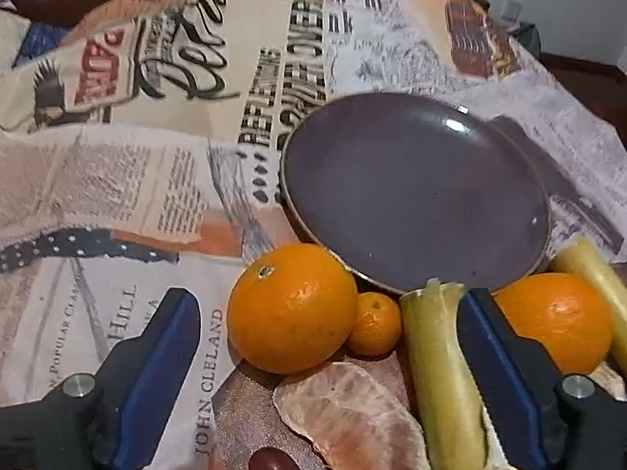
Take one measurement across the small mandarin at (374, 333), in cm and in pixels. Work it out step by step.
Physical size: about 3.4 cm
Edges: (368, 359), (385, 294)
Size in pixels = sqrt((385 - 368)^2 + (359 - 294)^2) = 67 px
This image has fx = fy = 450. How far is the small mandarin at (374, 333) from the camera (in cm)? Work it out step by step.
Depth = focal length * physical size / size in pixels = 450 * 3.4 / 67 = 22.8 cm
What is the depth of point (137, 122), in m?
0.31
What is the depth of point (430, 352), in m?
0.19
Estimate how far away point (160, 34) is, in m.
0.44
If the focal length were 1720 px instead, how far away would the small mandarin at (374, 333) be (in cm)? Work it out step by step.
Depth = focal length * physical size / size in pixels = 1720 * 3.4 / 67 = 87.3 cm
